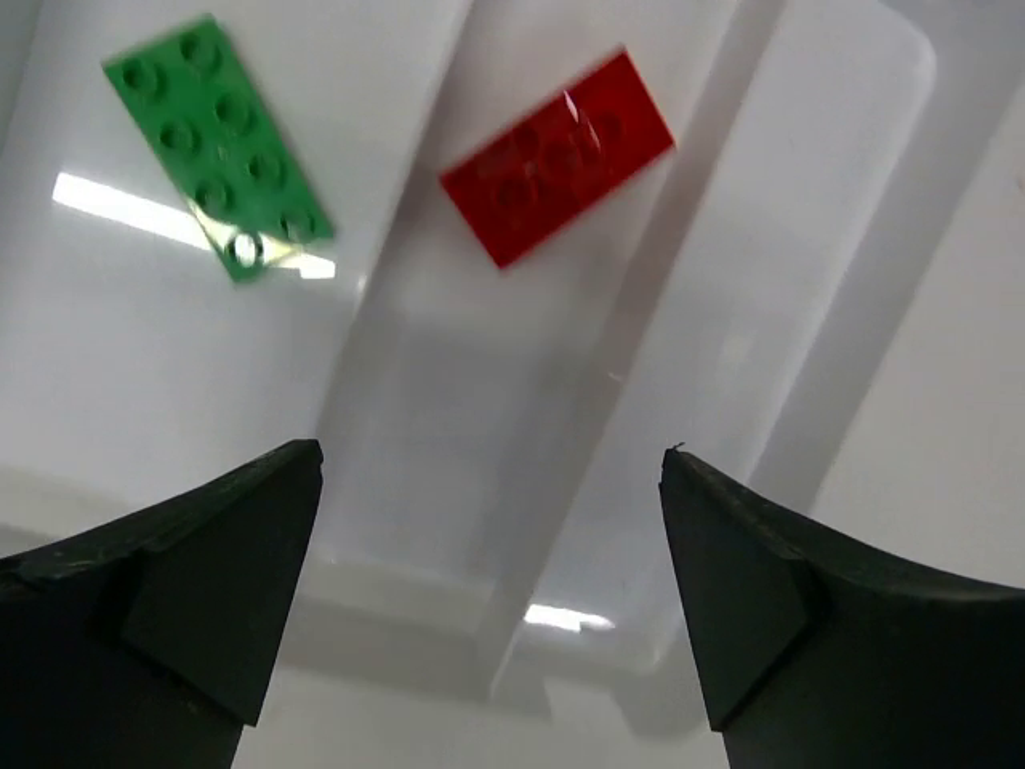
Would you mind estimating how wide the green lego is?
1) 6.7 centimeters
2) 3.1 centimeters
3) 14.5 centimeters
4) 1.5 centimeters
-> 2
